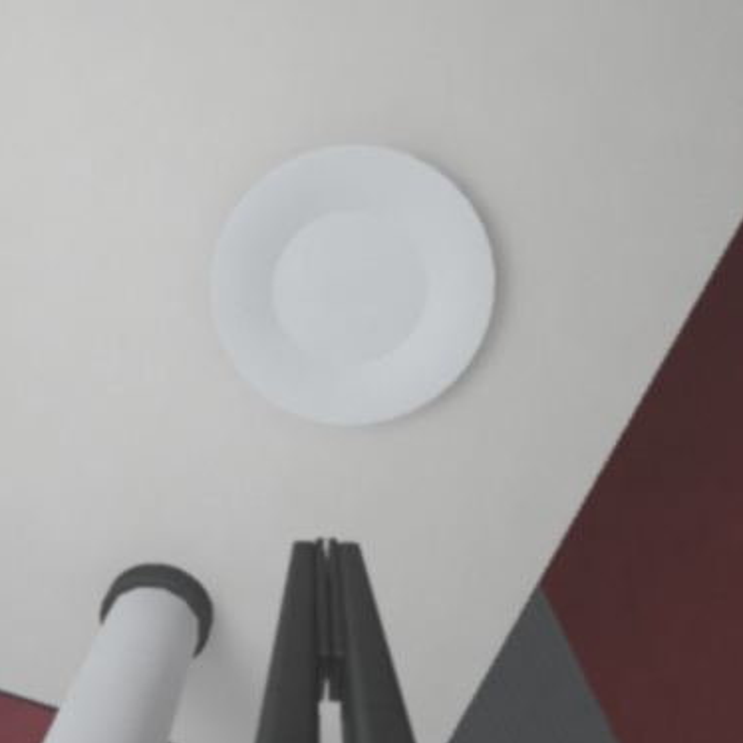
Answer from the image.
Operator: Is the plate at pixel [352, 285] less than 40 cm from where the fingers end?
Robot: yep
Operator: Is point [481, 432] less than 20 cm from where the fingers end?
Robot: nope
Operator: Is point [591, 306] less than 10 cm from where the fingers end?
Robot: nope
